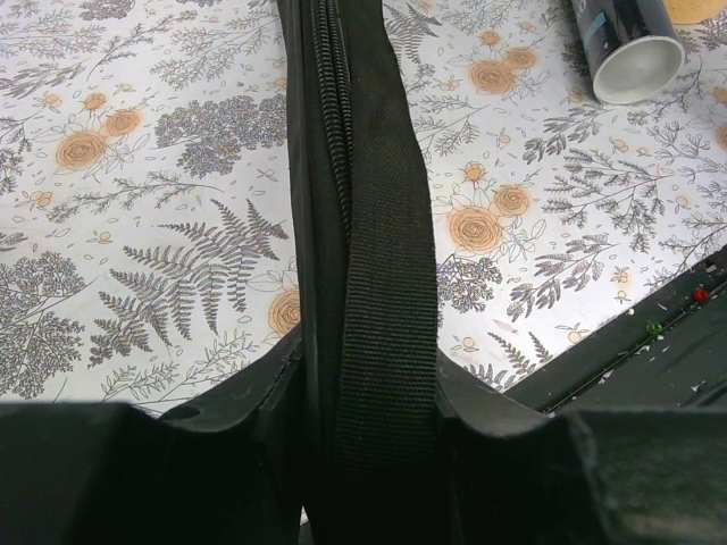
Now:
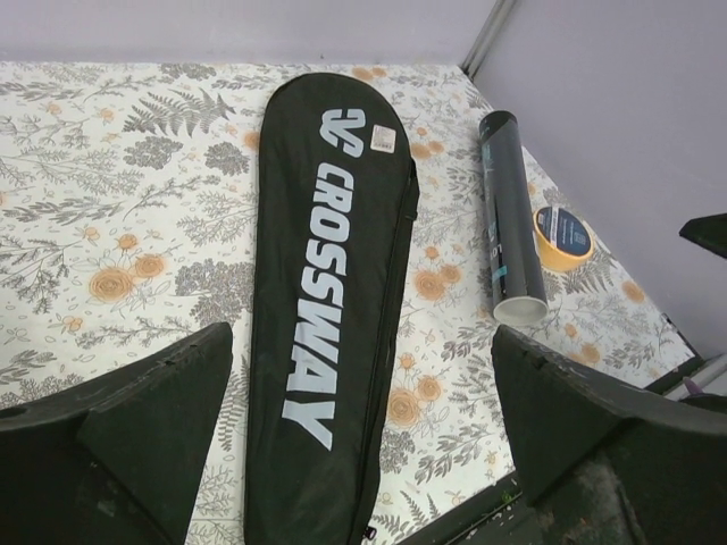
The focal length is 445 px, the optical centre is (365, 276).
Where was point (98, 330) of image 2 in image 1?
[71, 201]
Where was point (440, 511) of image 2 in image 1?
[551, 352]
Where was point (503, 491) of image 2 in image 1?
[648, 320]
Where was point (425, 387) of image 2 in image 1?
[505, 200]
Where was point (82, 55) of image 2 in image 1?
out of view
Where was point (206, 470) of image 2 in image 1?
[217, 338]
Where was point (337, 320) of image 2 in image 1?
hidden
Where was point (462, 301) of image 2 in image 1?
[544, 87]
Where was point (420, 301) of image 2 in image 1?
[482, 97]
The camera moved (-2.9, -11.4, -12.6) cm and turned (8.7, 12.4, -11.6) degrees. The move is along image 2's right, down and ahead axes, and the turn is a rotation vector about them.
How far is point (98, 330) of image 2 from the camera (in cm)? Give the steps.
In image 1: (71, 201)
Lens distortion: small
Without the rotation = (71, 201) rotated by (-8.7, -12.4, 11.6) degrees = (-62, 184)
Parallax in x = -62 - 98 = -160 px
Pixels from centre = -62 - 365 = -427 px
Depth = (focal length * move right - pixels from centre * move ahead) / parallax = (445 * (-2.9) - (-427) * (-12.6)) / (-160) = (-1290.5 - 5380.2) / (-160) = -6670.7 / (-160) = 41.7 cm
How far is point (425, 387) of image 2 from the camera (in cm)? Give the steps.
In image 1: (505, 200)
Lens distortion: small
Without the rotation = (505, 200) rotated by (-8.7, -12.4, 11.6) degrees = (409, 288)
Parallax in y = 288 - 387 = -99 px
Pixels from centre = 288 - 276 = 12 px
Depth = (focal length * move down - pixels from centre * move ahead) / parallax = (445 * (-11.4) - 12 * (-12.6)) / (-99) = (-5073 - (-151.2)) / (-99) = -4921.8 / (-99) = 49.7 cm
